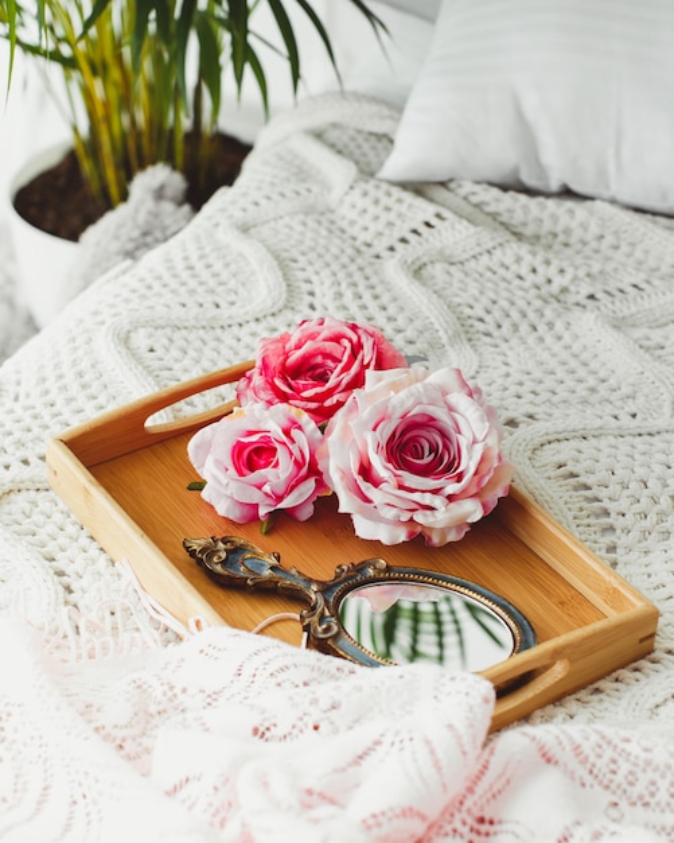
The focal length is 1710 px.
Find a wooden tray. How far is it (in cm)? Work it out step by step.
Pixel: (494, 551)
Edge pixels: (47, 465), (650, 643)
Span in the image = sqrt((650 - 47)^2 + (643 - 465)^2) = 629 px
Real span ≈ 41.4 cm
Distance from the camera = focal length * real span / span in the image = 1710 * 41.4 / 629 = 112.6 cm
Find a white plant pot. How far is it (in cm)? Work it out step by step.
Pixel: (39, 249)
Edge pixels: (34, 156), (45, 325)
Span in the image = sqrt((45 - 34)^2 + (325 - 156)^2) = 169 px
Real span ≈ 18.4 cm
Distance from the camera = focal length * real span / span in the image = 1710 * 18.4 / 169 = 186.2 cm
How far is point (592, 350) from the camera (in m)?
1.38
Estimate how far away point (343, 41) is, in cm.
219.6
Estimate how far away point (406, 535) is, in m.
1.10
